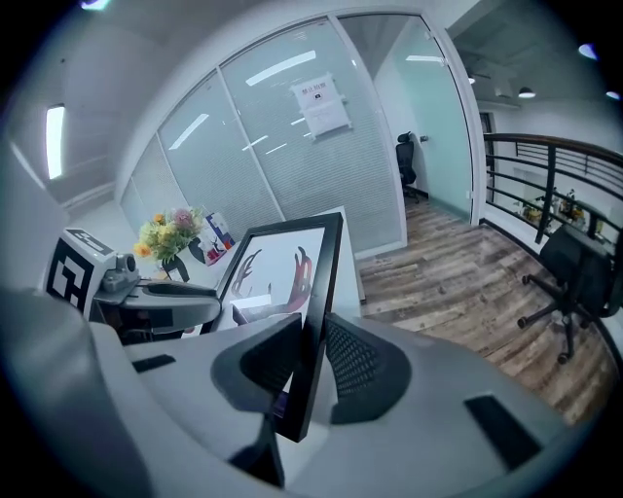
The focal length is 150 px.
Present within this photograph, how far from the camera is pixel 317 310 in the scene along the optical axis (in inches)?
4.40

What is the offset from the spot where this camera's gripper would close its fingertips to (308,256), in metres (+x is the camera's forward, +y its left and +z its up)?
(0.032, -0.001, 0.041)

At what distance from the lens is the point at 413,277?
3.624 ft

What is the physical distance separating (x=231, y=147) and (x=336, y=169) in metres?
1.031

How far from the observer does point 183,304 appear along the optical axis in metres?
0.099

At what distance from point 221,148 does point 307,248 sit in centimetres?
166.1

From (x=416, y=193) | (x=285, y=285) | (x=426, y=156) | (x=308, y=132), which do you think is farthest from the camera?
(x=416, y=193)

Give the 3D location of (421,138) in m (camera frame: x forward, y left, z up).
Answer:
(1.585, -1.574, 1.540)

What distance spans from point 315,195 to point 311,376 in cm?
136.7

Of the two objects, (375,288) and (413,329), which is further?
(375,288)

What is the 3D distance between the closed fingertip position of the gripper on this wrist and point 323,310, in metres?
0.015

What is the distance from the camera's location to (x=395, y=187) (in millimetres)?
1192

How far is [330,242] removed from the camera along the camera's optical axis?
137 millimetres

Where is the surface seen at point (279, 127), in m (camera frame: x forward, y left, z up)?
(1.059, 0.296, 1.000)

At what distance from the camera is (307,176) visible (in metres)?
1.258

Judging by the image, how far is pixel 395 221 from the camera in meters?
1.365

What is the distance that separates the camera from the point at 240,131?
3.538ft

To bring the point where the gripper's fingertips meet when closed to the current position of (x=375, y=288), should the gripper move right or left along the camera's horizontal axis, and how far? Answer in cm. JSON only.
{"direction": "right", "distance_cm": 53.1}

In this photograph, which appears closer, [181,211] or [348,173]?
[181,211]

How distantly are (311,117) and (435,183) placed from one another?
6.662 ft

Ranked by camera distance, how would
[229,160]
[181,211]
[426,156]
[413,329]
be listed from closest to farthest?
[181,211] → [413,329] → [229,160] → [426,156]

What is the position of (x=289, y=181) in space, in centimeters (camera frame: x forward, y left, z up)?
(129.1, 22.8, 57.8)

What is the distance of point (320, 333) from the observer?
10.4 centimetres

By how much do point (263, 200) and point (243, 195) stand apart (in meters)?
0.223

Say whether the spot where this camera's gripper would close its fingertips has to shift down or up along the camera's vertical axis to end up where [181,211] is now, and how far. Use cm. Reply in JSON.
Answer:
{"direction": "up", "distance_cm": 17.3}

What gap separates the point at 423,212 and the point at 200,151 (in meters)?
3.007
